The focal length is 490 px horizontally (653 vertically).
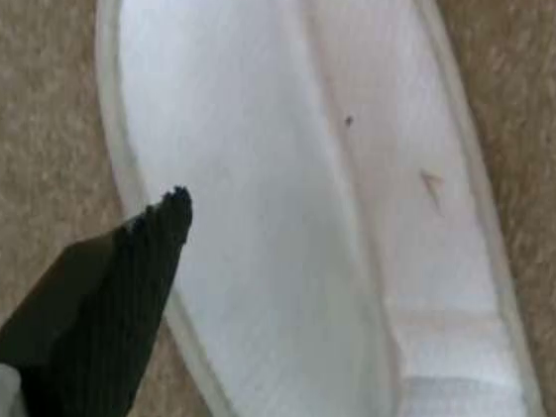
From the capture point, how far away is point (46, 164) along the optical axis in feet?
0.597

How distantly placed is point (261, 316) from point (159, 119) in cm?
6.1

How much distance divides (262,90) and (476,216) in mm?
78

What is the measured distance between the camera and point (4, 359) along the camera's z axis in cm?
7.8

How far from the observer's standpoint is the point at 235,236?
166 millimetres

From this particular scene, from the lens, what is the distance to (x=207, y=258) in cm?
16.8

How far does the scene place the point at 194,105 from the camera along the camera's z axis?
167mm

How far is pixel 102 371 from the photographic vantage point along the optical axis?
89 millimetres

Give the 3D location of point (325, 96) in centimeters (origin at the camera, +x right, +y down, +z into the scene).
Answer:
(1.6, -2.7, 15.6)

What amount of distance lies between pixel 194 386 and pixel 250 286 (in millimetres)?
37

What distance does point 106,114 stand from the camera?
179 millimetres

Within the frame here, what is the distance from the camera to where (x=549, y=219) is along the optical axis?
162 millimetres

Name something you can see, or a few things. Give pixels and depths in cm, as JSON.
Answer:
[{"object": "white slipper", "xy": [289, 248], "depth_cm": 16.1}]

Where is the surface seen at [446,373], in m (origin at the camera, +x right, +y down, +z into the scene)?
(0.054, 0.040, 0.150)
